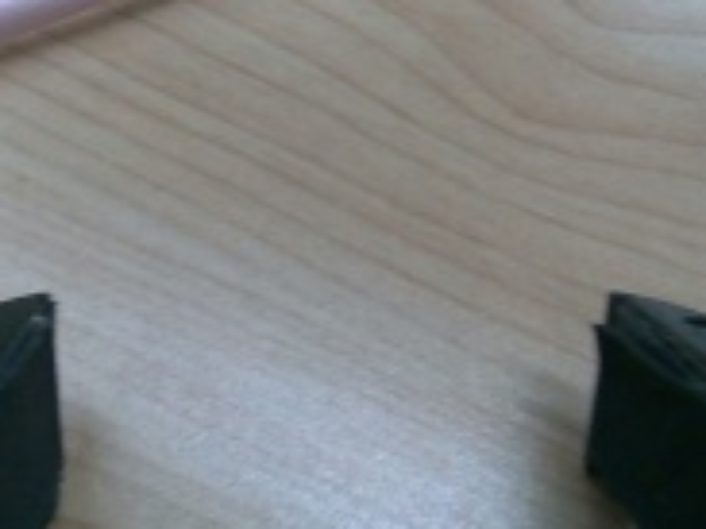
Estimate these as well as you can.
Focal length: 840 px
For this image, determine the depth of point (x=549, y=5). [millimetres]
149 mm
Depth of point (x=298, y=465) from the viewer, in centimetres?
10.5 cm
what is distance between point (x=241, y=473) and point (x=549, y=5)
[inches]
3.8 in
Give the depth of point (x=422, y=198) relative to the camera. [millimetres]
127 mm
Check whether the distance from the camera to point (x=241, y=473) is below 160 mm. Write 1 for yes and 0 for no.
1
